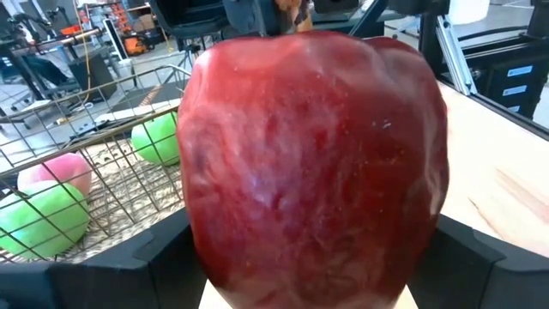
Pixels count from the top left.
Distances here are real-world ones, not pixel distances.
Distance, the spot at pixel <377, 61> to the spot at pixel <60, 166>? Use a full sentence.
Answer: The straight-line distance between the spot at pixel <377, 61> and the spot at pixel <60, 166> is 39.0 centimeters.
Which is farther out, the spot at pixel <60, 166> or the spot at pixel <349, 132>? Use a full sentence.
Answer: Comparing the spot at pixel <349, 132> and the spot at pixel <60, 166>, the more distant object is the spot at pixel <60, 166>.
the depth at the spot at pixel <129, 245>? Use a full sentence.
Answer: From the viewpoint of this photo, the spot at pixel <129, 245> is 6.5 centimeters away.
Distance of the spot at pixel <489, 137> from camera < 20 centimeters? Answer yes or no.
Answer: No
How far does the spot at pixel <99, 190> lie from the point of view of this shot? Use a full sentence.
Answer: The spot at pixel <99, 190> sits 40.3 centimeters from the camera.
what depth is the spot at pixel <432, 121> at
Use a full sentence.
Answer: From the viewpoint of this photo, the spot at pixel <432, 121> is 6.4 centimeters away.
